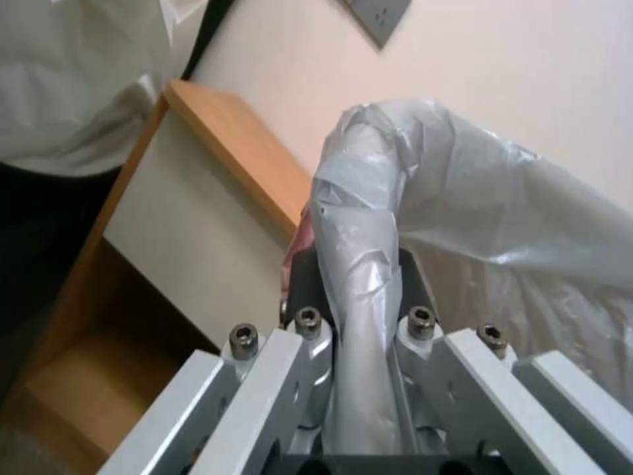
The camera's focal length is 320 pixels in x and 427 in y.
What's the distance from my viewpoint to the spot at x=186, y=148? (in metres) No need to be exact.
0.34 m
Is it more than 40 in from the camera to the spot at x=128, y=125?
No
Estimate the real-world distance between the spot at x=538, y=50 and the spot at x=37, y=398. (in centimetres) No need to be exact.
94 cm
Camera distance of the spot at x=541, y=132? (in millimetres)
660 mm
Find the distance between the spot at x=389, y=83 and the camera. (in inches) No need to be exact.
25 in
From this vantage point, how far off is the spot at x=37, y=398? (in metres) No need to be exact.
0.43 m
